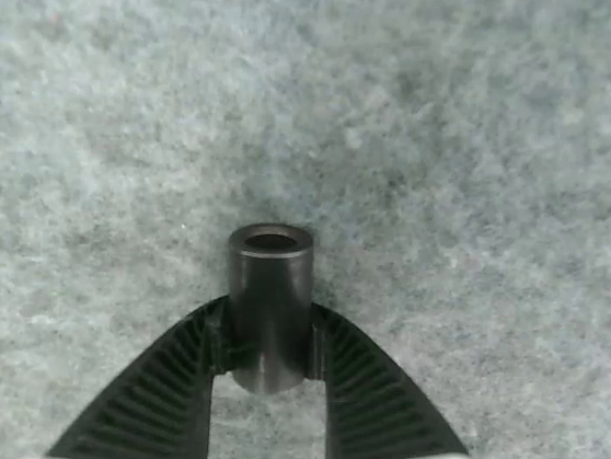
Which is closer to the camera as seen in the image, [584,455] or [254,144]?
[254,144]

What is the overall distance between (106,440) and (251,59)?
76 mm

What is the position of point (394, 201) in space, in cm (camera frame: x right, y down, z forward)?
(2.0, -0.7, 11.3)

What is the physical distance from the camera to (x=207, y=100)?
0.106 meters

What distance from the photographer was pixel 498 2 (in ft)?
0.324

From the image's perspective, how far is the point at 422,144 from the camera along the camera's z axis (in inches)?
4.27

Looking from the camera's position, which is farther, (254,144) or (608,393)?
(608,393)

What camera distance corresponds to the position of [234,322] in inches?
4.30

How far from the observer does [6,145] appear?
0.361 ft

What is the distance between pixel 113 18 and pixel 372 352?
8.6 centimetres

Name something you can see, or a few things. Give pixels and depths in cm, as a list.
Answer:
- upright black sleeve (269, 296): 10.2 cm

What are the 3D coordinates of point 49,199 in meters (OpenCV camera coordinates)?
(-0.059, -0.007, 0.114)

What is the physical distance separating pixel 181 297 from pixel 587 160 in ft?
0.326

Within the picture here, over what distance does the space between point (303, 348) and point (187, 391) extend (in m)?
0.030

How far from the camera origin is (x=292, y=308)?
0.105 m

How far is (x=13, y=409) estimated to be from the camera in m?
0.134

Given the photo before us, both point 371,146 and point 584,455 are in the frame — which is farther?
point 584,455

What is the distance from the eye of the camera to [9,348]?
0.419ft
